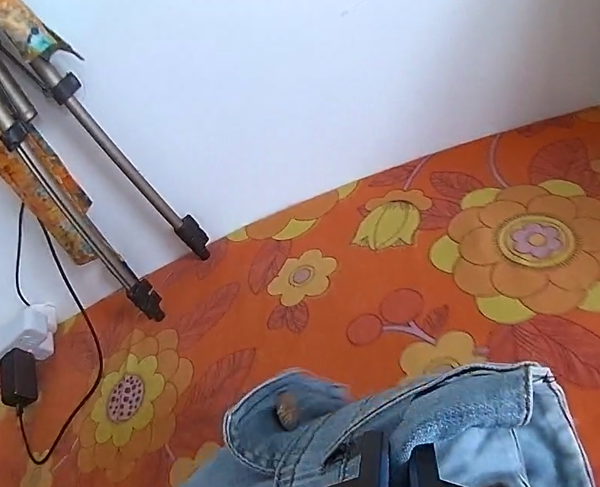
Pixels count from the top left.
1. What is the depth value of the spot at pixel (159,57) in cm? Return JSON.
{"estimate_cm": 40.8}
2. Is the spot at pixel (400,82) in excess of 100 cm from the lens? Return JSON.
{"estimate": false}
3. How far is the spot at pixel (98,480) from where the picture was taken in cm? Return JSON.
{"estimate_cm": 37.5}
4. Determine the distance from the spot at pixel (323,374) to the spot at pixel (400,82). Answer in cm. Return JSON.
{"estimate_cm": 28.8}
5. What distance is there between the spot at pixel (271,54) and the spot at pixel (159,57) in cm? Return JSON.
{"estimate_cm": 10.5}
